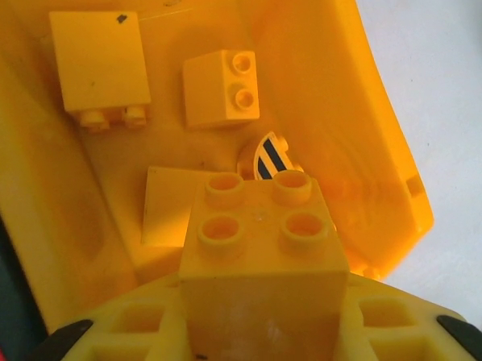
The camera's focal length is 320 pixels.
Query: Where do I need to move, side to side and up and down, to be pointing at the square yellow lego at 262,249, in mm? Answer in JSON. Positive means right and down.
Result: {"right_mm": -1, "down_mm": -28}
